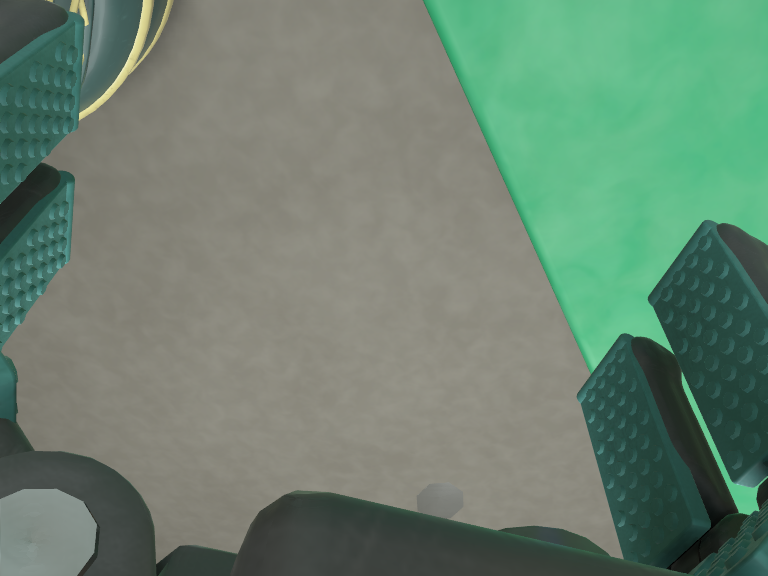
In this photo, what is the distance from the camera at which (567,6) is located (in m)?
0.327

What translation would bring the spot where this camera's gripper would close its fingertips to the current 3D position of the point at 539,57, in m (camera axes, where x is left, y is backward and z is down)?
(-0.078, -0.206, -0.103)

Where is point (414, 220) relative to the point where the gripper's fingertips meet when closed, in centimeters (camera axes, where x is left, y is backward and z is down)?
(-5.8, -116.2, -11.5)

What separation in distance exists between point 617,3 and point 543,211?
115mm

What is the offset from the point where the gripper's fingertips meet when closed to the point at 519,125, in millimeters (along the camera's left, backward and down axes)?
(-72, -228, -75)

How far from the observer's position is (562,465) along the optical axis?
1.715 meters

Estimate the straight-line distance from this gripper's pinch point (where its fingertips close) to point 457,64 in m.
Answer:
0.238

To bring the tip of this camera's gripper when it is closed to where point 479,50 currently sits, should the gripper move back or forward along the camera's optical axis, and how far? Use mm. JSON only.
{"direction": "forward", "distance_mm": 205}

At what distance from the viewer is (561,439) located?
1.656 m

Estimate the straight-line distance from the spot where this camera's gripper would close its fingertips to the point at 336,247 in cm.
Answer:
121.3

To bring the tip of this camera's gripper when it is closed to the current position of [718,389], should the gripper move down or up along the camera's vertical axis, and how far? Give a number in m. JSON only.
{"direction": "down", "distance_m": 0.026}

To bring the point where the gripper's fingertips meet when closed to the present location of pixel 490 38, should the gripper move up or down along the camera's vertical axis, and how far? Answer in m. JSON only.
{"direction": "up", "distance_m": 0.110}

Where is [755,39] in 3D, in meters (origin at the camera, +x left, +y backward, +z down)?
(-0.176, -0.332, -0.118)

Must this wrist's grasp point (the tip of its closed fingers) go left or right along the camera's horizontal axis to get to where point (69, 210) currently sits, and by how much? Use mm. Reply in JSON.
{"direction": "left", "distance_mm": 57}

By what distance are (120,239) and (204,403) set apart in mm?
467

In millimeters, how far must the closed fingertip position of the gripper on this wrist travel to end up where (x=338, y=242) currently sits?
1206

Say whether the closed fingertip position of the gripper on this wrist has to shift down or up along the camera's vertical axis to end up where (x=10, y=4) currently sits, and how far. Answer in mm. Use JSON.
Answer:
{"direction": "up", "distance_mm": 32}

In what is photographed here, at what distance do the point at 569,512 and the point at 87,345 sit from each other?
1261 mm

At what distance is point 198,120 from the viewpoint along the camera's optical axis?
1193mm

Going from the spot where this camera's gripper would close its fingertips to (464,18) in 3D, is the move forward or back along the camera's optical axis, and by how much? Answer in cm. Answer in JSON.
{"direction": "forward", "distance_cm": 19.6}
